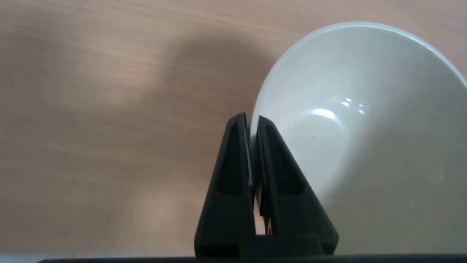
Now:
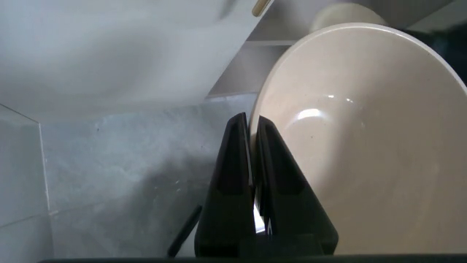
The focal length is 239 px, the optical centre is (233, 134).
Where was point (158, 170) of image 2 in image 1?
out of view
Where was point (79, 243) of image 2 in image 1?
out of view
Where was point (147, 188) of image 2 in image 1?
out of view
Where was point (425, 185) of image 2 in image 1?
out of view
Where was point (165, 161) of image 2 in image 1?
out of view
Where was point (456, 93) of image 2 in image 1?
out of view
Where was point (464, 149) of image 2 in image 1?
out of view
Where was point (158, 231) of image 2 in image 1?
out of view
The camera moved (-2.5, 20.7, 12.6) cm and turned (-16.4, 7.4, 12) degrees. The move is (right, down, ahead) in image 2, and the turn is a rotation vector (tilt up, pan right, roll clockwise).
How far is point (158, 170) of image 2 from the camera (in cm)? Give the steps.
Same point in image 1: out of view, so can't triangulate
Depth by eye ≈ 72.5 cm
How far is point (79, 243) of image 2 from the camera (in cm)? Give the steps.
Same point in image 1: out of view, so can't triangulate
Depth by eye ≈ 63.3 cm
